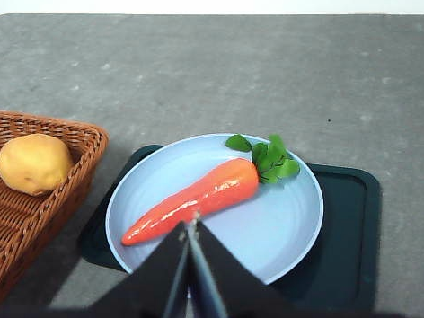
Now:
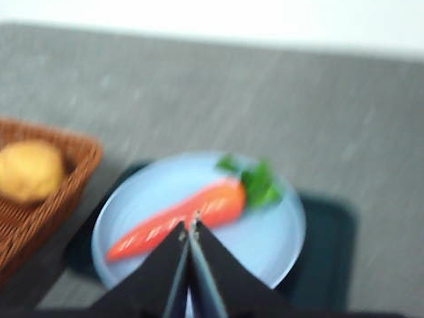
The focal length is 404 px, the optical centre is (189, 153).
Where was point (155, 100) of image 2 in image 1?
[159, 81]
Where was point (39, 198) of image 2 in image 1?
[47, 189]
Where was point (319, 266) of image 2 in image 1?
[341, 239]
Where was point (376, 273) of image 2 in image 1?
[402, 243]
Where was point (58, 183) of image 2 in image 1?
[65, 173]
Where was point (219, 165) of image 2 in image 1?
[229, 144]
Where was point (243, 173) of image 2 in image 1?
[255, 151]
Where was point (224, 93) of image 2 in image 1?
[229, 69]
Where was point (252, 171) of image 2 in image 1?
[264, 147]
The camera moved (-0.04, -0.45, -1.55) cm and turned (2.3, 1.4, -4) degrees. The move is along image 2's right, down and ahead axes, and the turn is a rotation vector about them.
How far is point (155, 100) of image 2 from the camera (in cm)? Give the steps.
Match in image 1: (159, 81)
Lens distortion: small
With the camera's turn undone = (159, 81) rotated by (-2.3, -1.4, 4) degrees = (154, 95)
Shift in y = 95 - 100 = -5 px, too small to triangulate
Estimated depth ≈ 62.6 cm
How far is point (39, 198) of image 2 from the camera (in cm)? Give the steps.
Match in image 1: (47, 189)
Lens distortion: small
With the camera's turn undone = (47, 189) rotated by (-2.3, -1.4, 4) degrees = (32, 195)
Shift in x = 32 - 39 = -7 px, too small to triangulate
Estimated depth ≈ 42.2 cm
